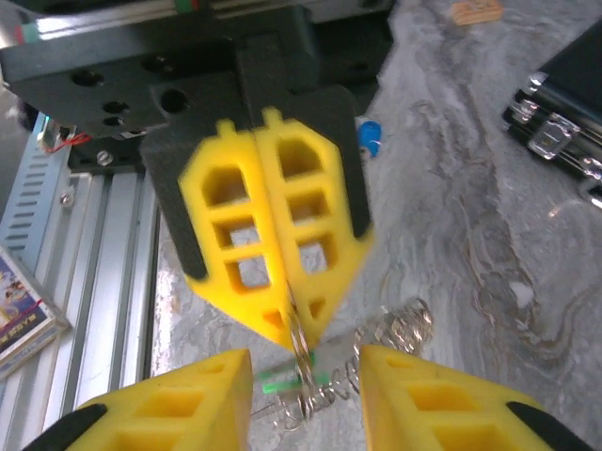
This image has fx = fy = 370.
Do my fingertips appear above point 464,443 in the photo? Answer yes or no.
Yes.
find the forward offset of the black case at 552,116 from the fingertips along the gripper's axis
26.2 centimeters forward.
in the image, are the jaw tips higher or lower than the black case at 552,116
Lower.
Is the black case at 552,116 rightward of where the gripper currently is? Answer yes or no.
Yes.
